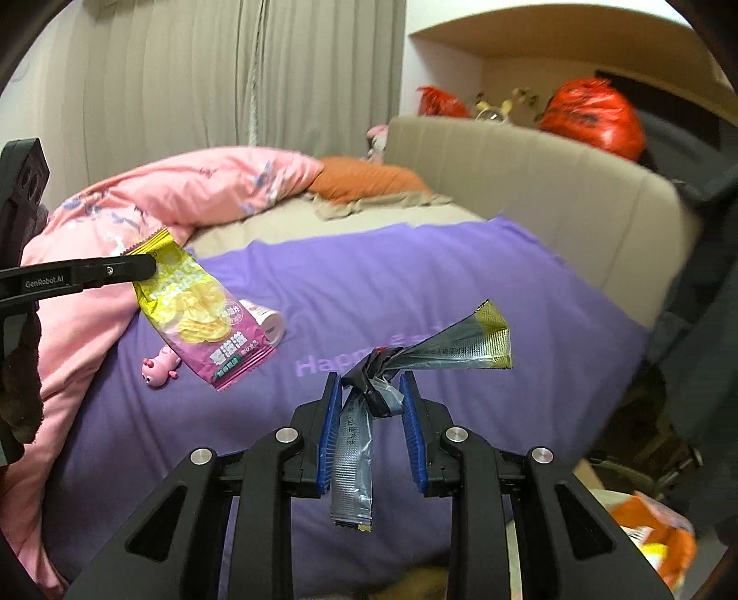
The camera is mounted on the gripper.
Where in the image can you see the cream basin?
cream basin not found
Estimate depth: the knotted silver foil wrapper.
~0.130m
